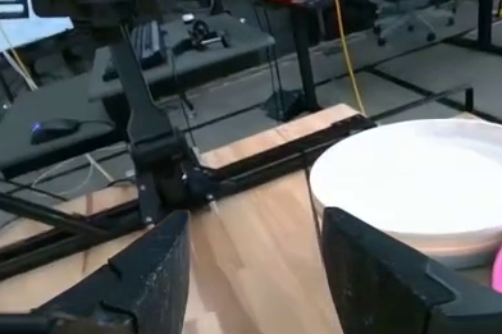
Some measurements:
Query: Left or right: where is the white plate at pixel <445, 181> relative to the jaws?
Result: right
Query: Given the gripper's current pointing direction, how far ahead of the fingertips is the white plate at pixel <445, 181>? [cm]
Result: 24.8
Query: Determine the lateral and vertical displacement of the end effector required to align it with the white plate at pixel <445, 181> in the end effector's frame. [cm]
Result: 19.5 to the right and 9.8 down
